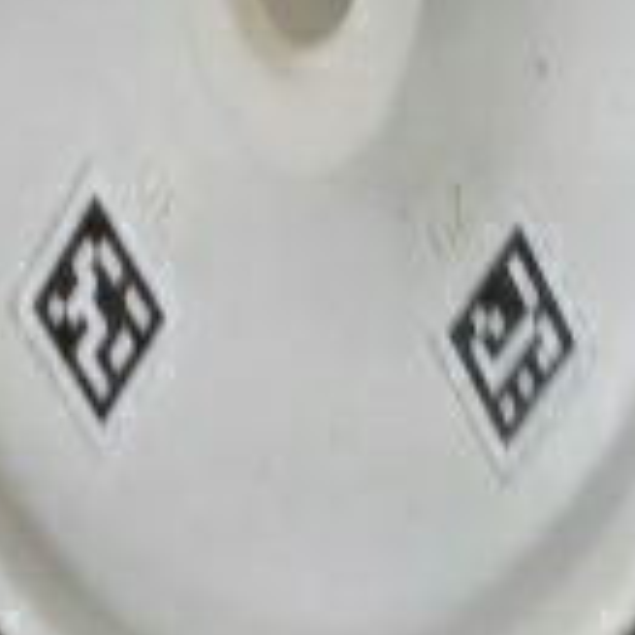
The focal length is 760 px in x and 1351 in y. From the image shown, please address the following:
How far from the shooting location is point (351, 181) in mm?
159

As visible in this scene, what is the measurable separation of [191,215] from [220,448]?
0.029 m

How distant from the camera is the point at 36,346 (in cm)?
16.6

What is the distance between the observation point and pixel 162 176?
6.32 inches

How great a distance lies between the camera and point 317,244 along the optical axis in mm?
161

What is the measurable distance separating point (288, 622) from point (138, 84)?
7.3 cm

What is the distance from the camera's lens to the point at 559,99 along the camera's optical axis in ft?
0.503

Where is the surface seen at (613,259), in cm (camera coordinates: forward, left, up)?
(15.7, -6.2, 0.7)

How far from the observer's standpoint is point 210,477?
6.66 inches

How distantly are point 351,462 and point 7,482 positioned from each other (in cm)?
7.3

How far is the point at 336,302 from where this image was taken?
6.38 inches

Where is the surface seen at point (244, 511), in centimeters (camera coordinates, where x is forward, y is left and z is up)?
(17.0, 1.6, -2.4)

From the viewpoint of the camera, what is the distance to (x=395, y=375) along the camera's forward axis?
0.164m

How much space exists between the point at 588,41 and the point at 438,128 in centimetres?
3.1

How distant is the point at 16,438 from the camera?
0.549 ft

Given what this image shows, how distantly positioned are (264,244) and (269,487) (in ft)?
0.100

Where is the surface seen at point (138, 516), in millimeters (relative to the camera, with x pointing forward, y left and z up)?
(171, 39, -25)

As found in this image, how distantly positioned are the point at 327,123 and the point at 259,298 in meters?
0.025
